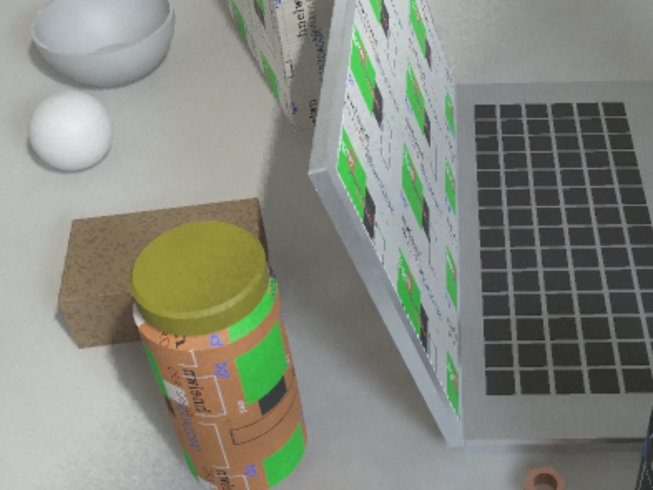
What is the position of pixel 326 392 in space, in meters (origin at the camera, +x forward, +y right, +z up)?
(0.556, 0.001, -0.084)

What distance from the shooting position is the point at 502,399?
524 mm

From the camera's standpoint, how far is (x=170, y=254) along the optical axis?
1.452 ft

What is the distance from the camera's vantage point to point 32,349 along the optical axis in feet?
1.984

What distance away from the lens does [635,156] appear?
0.652m

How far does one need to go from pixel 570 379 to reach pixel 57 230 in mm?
360

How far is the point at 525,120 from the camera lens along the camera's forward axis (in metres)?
0.694

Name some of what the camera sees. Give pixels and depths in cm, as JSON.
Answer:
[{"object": "bowl", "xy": [105, 29], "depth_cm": 83.1}, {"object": "jar", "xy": [220, 354], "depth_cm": 43.1}, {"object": "ball", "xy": [70, 130], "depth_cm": 68.3}]

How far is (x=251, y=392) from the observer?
0.456 metres

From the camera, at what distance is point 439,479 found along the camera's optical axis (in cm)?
50.8

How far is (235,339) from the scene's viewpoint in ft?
1.408

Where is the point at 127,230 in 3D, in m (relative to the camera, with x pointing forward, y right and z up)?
(0.606, -0.120, 0.009)
